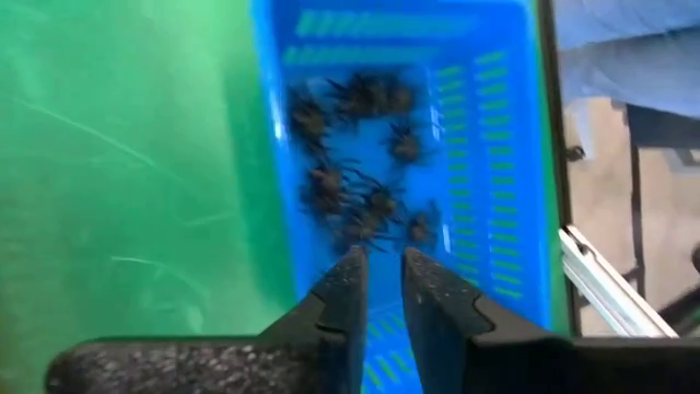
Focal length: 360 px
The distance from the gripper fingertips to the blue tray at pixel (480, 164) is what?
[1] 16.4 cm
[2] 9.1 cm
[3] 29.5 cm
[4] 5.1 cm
[2]
